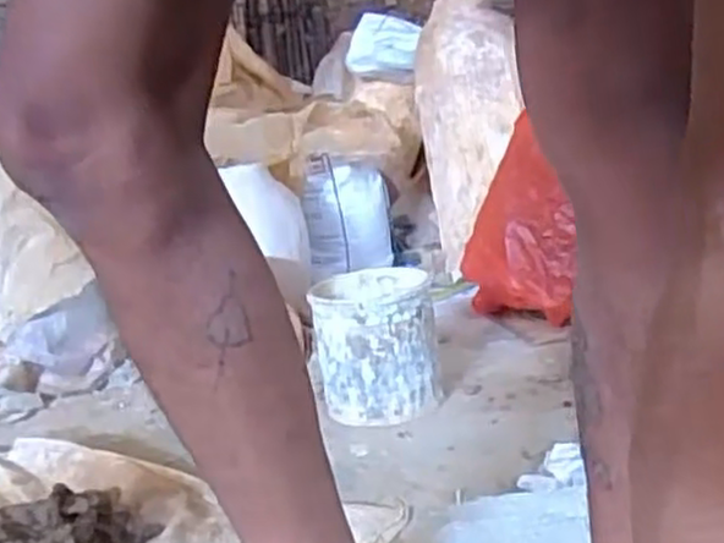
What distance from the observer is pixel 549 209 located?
4.678ft

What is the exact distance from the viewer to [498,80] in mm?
1907

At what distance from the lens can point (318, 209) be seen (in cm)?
189.5

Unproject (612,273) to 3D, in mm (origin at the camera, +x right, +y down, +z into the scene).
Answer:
(106, 1, 374)

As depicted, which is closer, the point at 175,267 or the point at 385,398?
the point at 175,267

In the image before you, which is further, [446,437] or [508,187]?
[508,187]

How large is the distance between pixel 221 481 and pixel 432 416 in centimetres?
66.0

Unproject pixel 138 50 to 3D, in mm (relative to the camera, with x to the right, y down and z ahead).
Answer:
(-123, -122, 481)

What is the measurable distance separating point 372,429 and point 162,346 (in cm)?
69.1

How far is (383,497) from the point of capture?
1042mm

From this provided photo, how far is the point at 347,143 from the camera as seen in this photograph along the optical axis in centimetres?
182.2

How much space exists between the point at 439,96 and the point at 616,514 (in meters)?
1.631

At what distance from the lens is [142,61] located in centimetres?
48.3

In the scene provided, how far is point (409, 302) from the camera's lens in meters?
1.196

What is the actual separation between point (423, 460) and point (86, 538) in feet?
1.321

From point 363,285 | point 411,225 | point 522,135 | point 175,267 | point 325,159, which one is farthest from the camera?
point 411,225

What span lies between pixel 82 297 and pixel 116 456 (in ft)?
1.649

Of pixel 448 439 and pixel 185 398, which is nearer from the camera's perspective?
pixel 185 398

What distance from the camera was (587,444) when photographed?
1.386ft

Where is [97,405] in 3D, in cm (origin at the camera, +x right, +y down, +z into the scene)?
(-45.3, 22.9, 149.2)

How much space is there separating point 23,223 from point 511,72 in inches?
41.65

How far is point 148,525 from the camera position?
1008 mm

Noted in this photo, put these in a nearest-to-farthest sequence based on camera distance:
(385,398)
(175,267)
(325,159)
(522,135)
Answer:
(175,267), (385,398), (522,135), (325,159)
